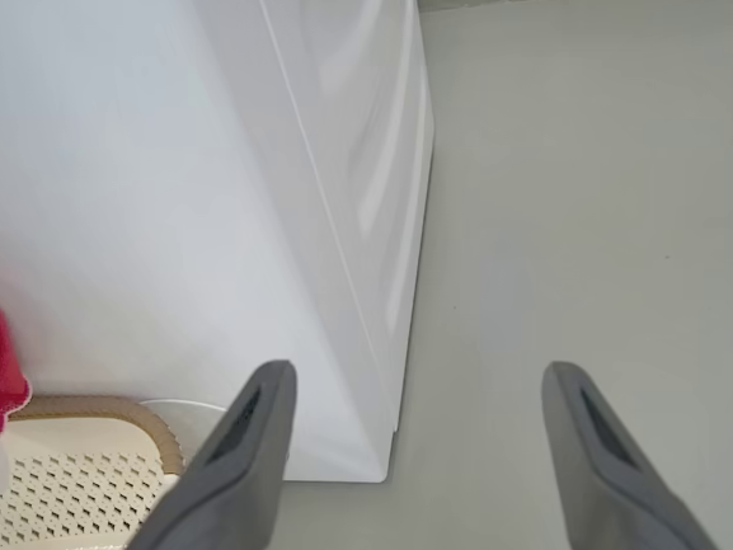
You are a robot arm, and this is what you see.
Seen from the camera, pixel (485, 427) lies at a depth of seventeen inches.
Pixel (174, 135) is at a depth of eight inches.
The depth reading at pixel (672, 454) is fifteen inches.
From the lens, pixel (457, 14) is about thirty-two inches away.
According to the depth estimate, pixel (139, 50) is seven inches from the camera.
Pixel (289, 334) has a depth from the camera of eleven inches.
